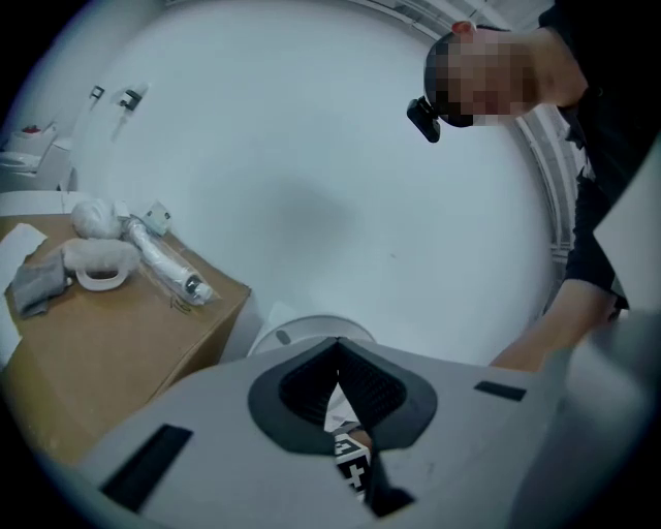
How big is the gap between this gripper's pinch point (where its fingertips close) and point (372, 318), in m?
0.564

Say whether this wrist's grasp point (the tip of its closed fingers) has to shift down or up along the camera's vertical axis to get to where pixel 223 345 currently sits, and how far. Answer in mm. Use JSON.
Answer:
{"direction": "down", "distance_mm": 260}

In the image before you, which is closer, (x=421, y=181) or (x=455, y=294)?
(x=421, y=181)

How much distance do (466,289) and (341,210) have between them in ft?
2.596

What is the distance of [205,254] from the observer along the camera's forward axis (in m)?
0.473

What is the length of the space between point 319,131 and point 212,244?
0.562 m

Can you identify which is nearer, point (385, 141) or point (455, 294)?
point (385, 141)

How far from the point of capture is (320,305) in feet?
1.886

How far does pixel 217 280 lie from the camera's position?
0.437 m

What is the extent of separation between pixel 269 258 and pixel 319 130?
1.652 ft

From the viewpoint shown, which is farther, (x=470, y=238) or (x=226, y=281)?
(x=470, y=238)

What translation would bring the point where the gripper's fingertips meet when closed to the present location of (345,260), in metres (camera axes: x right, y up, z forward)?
(0.038, 0.060, 0.452)

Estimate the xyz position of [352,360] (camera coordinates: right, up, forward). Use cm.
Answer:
(1.2, -6.1, 8.8)

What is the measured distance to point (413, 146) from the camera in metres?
0.528

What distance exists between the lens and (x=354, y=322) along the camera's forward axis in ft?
1.188

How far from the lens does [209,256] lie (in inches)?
18.80

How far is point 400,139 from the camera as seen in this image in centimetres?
51.6

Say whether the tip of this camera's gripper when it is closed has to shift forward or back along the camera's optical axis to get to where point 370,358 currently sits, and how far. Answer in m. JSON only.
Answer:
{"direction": "back", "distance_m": 0.031}

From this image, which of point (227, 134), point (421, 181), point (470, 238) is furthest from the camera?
point (470, 238)

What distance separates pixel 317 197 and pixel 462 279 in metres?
0.807

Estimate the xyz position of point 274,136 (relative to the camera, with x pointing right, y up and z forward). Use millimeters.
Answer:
(-210, 451, 450)

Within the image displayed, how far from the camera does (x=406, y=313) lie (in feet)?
2.117

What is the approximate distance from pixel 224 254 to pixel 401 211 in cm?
67.6

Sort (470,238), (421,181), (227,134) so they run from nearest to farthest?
(227,134)
(421,181)
(470,238)

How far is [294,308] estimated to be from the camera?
1.843ft

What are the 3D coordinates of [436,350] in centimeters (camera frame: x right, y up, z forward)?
(59.7, -51.0, 73.3)

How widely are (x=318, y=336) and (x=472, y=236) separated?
87.4 cm
